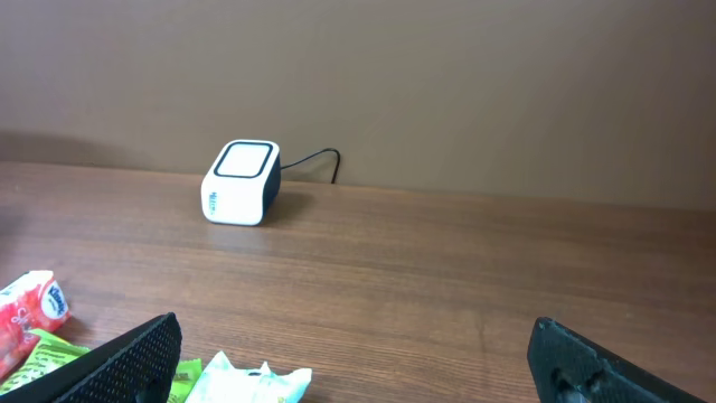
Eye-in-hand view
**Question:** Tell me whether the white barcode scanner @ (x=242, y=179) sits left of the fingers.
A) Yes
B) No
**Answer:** A)

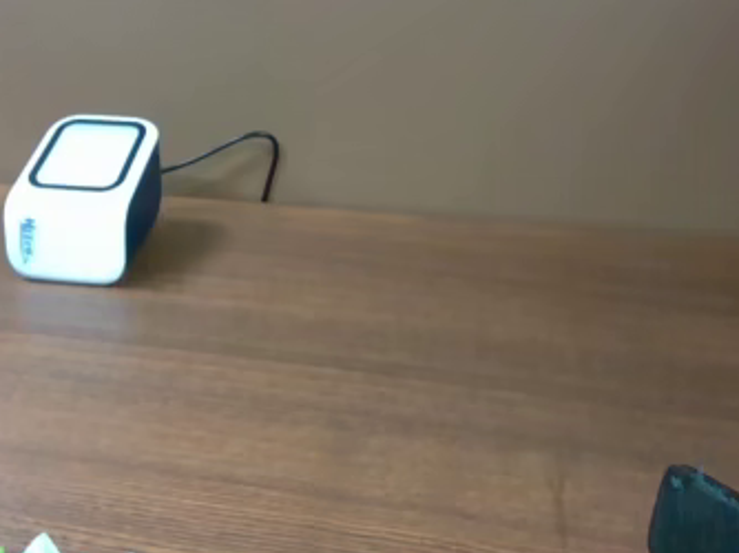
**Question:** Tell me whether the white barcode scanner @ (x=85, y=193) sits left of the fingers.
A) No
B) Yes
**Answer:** B)

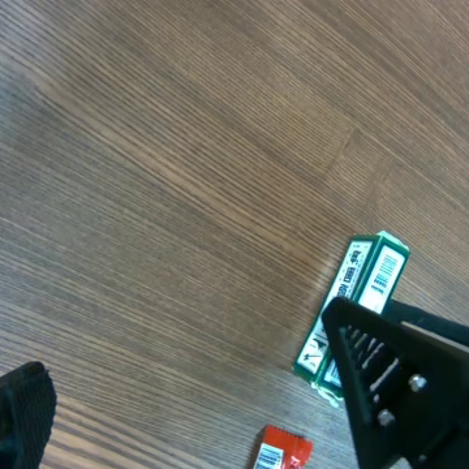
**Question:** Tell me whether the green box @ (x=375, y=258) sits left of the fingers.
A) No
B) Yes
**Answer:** A)

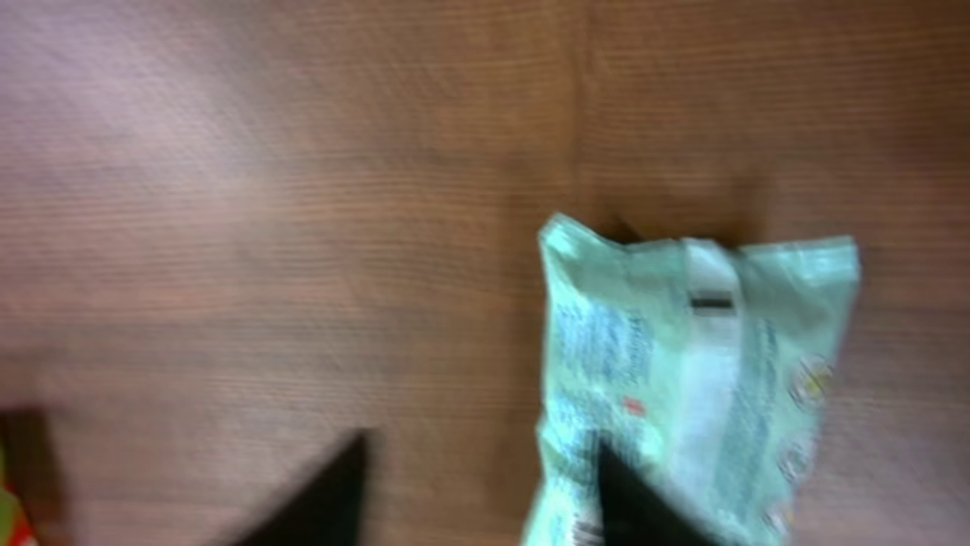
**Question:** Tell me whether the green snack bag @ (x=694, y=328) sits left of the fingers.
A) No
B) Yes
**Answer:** A)

